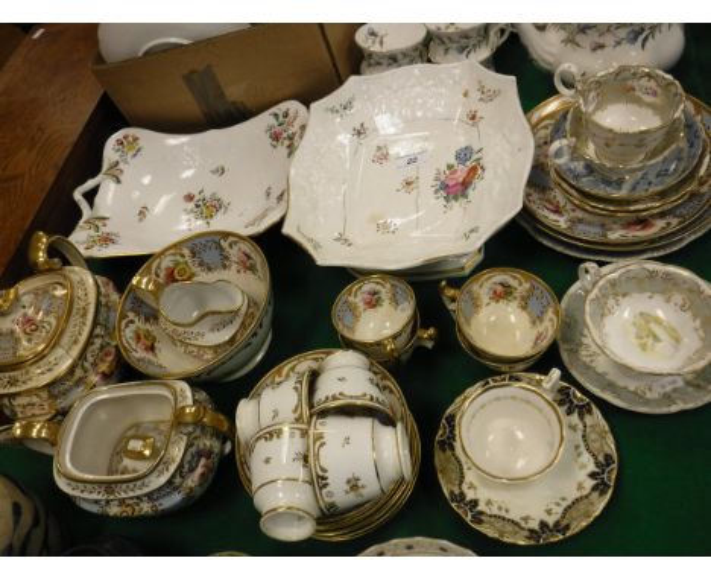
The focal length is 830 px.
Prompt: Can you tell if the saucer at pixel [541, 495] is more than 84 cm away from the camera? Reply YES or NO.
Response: NO.

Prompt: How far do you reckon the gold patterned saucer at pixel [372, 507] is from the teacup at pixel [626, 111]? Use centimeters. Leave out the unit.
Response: 42

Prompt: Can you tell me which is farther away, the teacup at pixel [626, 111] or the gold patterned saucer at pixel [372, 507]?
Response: teacup

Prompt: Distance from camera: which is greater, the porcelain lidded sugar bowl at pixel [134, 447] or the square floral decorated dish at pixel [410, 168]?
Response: square floral decorated dish

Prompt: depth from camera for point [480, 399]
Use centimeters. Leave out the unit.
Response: 67

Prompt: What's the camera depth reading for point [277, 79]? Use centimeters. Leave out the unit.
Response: 89

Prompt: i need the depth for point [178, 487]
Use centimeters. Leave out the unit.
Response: 66

